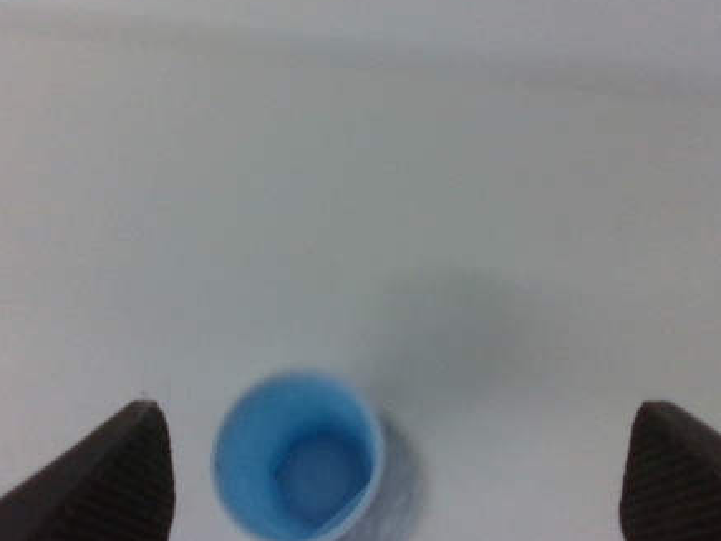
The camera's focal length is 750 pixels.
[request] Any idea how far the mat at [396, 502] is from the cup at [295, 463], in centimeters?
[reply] ~5.2 cm
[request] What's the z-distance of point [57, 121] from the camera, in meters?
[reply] ~0.459 m
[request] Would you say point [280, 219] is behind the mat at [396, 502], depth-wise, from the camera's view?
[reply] yes
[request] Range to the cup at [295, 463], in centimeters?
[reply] ~37.0 cm
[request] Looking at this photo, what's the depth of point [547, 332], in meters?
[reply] ~0.386 m
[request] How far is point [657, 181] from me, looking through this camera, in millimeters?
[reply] ~410 mm
